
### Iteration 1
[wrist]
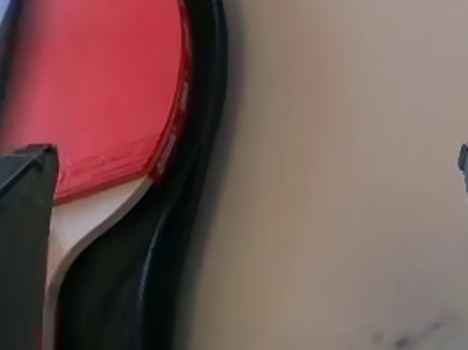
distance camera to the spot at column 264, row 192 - 258 mm

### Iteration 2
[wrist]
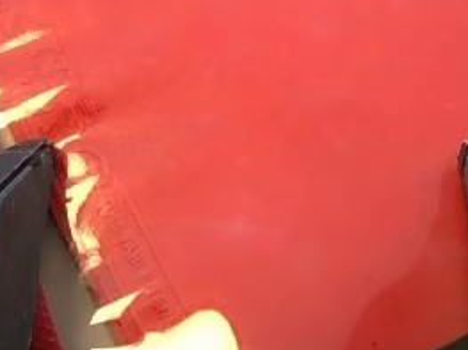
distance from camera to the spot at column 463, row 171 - 124 mm
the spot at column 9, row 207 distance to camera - 96 mm

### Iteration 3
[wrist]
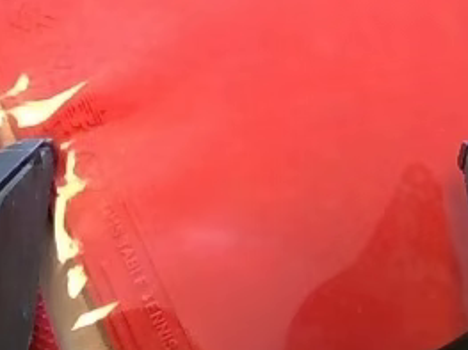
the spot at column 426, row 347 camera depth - 123 mm
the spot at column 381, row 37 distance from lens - 137 mm

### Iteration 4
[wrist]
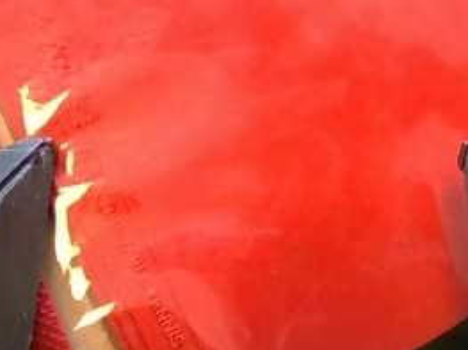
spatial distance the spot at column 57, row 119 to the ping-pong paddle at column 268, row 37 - 44 mm
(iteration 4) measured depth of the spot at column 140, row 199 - 123 mm

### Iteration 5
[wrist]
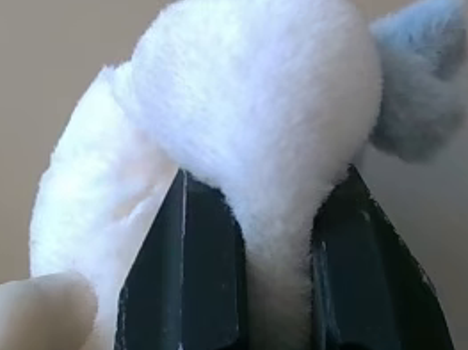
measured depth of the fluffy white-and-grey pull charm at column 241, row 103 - 105 mm
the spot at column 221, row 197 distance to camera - 106 mm

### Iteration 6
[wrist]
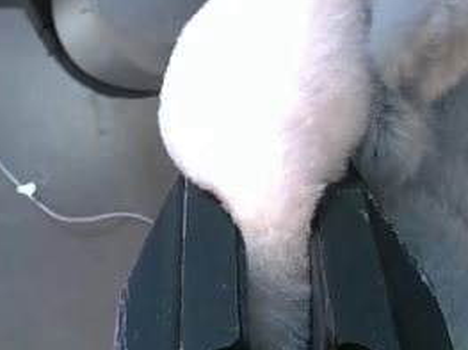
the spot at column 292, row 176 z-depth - 95 mm
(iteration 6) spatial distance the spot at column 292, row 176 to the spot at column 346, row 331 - 23 mm
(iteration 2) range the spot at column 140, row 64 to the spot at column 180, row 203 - 27 mm
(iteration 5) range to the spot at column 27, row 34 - 175 mm
